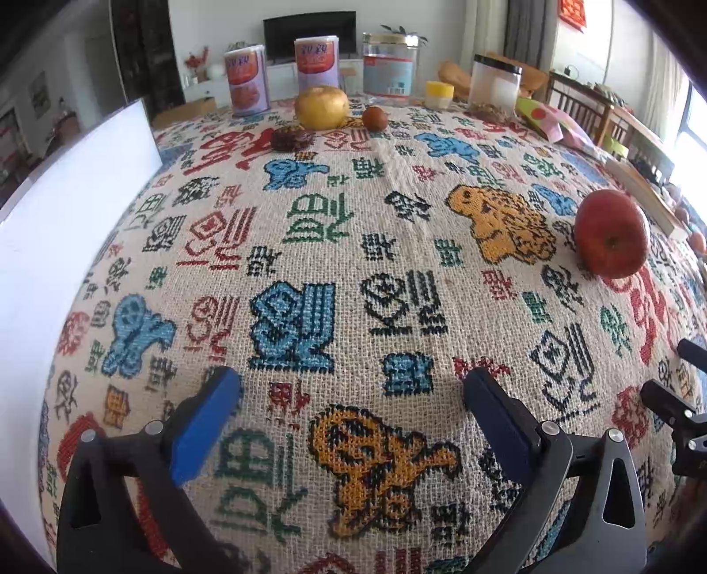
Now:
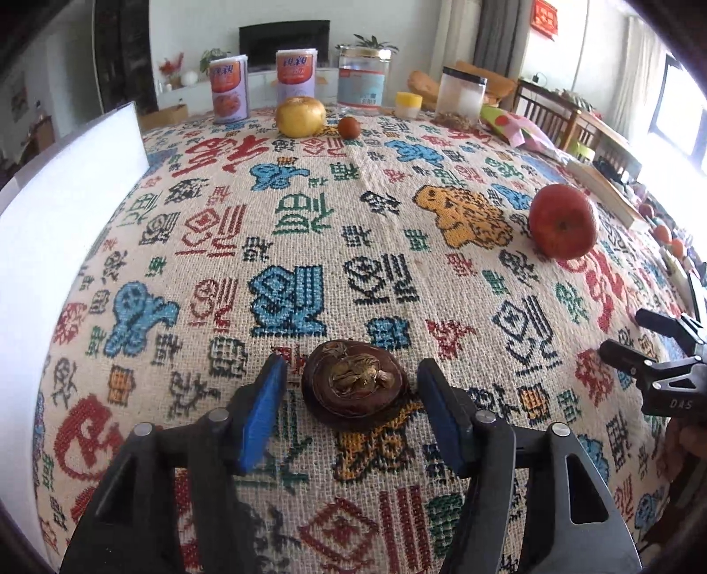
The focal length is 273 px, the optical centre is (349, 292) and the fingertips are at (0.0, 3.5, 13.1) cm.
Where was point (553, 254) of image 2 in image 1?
[599, 271]
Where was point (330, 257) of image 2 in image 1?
[345, 273]
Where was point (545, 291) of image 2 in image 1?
[590, 317]
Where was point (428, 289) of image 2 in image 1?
[459, 317]
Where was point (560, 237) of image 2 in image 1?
[609, 253]
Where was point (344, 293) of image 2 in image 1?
[358, 320]
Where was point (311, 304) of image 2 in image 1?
[319, 332]
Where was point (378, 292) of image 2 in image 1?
[400, 320]
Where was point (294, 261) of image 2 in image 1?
[303, 277]
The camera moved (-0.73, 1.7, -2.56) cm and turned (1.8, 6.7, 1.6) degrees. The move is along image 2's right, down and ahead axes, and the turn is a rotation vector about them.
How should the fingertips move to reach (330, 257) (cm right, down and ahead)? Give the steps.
Same point in image 1: (345, 273)
Lens distortion: small
Corrected for the turn = (345, 273) rotated by (-1.8, -6.7, -1.6) degrees = (312, 282)
Disparity in y = 282 - 257 = 25 px
Pixels from centre = 282 - 292 = -10 px
Depth = (focal length * move down - pixels from centre * move ahead) / disparity = (273 * 1.7 - (-10) * (-2.56)) / 25 = (464.1 - 25.6) / 25 = 438.5 / 25 = 17.5 cm
Right of the camera = (x - centre x) * depth / focal length = (330 - 349) * 17.5 / 273 = -1.2 cm
Down from the camera = (y - centre y) * depth / focal length = (257 - 292) * 17.5 / 273 = -2.2 cm
From the fingertips = (right, down, depth) - fingertips = (-1.2, -2.2, 17.5) - (0.0, 3.5, 13.1) = (-1.2, -5.7, 4.4) cm
Would closing now pinch that exact spot? no
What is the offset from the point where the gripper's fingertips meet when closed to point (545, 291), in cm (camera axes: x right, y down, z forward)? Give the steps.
Same point in image 1: (590, 317)
Lens distortion: too large to triangulate
Depth ≈ 16.9 cm
Right of the camera ≈ 14.9 cm
Down from the camera ≈ 0.0 cm
From the fingertips = (right, down, depth) - fingertips = (14.9, 0.0, 16.9) - (0.0, 3.5, 13.1) = (14.9, -3.5, 3.8) cm
Would closing now pinch that exact spot? no
